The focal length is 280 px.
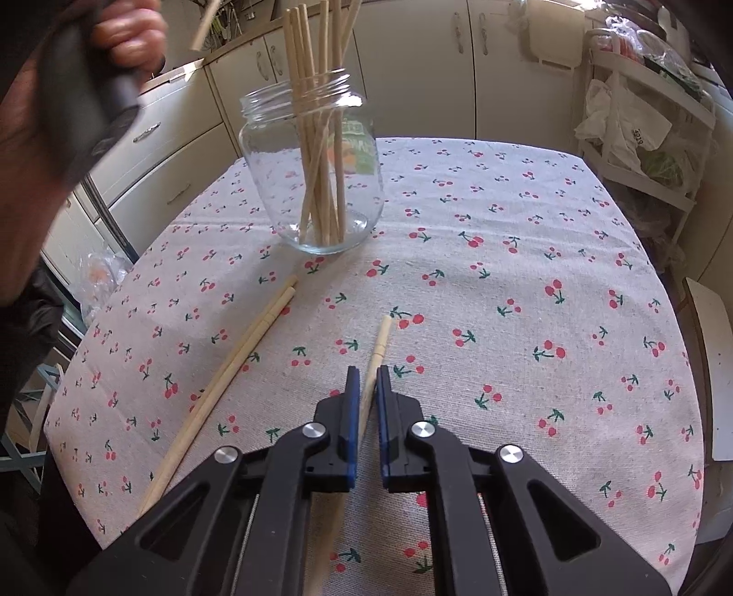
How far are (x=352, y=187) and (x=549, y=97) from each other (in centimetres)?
82.5

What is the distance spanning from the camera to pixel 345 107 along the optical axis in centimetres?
12.4

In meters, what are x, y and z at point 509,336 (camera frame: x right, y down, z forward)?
(0.072, 0.015, 0.132)

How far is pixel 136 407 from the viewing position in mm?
134

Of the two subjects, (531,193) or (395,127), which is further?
(395,127)

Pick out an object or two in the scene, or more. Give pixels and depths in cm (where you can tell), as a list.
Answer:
- chopstick (381,339): 14.5 cm
- glass jar (316,183)
- white cart (642,137)
- white board (719,366)
- cherry-print tablecloth (504,274): 15.6 cm

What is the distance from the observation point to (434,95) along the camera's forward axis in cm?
68.8

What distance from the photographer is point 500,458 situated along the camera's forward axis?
61mm

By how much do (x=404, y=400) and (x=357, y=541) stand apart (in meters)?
0.06

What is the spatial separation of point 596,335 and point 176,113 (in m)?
1.42

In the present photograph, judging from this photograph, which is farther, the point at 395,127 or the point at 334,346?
the point at 395,127

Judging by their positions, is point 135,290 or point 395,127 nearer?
point 135,290

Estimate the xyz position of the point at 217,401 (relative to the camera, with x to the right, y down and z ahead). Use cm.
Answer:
(-8.3, 5.2, 13.4)

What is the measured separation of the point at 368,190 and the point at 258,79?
114.6 cm

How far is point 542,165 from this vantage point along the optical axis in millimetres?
233

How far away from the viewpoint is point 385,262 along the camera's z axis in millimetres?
179

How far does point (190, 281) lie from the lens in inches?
8.11

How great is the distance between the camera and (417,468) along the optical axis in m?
0.07
